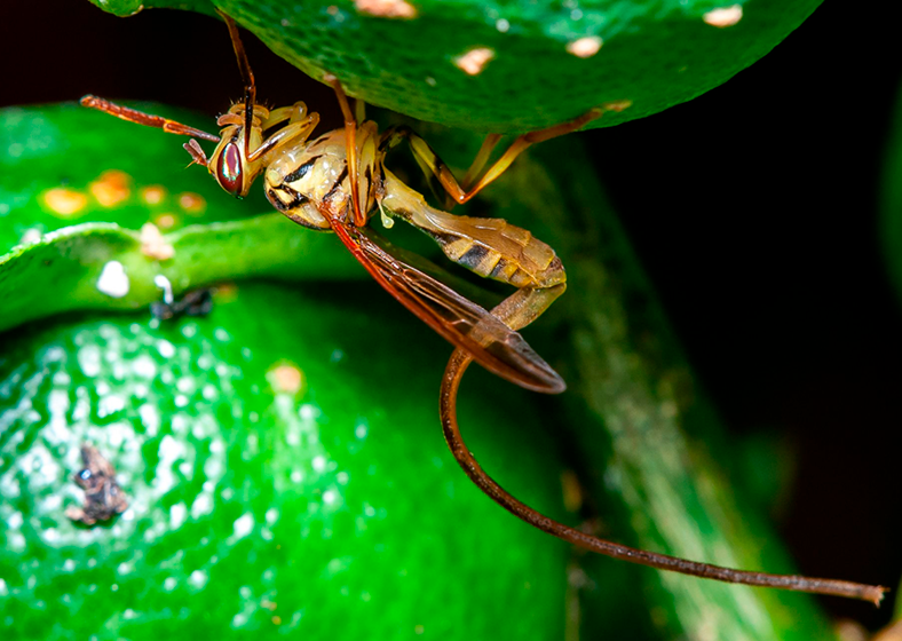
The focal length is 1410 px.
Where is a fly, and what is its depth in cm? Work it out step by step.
Location: (476, 244)
Opposite edges: (224, 15), (877, 599)
Size in the image = √((877 − 224)² + (599 − 15)²) = 876 px
True size ≈ 2.8 cm
Depth = focal length × true size ÷ size in the image = 1410 × 2.8 ÷ 876 = 4.5 cm
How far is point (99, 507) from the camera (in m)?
0.042
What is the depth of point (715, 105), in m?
0.059
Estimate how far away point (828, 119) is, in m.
0.058
